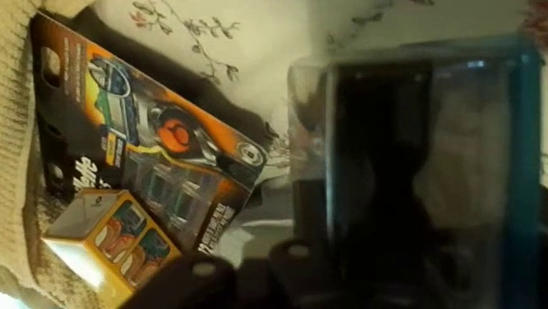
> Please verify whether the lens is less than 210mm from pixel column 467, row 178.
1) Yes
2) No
1
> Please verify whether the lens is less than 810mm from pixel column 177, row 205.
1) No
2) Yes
2
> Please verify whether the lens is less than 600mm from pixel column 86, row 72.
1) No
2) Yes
2
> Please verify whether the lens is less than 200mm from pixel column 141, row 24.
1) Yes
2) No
2
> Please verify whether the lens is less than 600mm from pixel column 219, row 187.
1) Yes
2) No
1
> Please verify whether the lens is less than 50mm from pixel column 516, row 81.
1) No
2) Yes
1
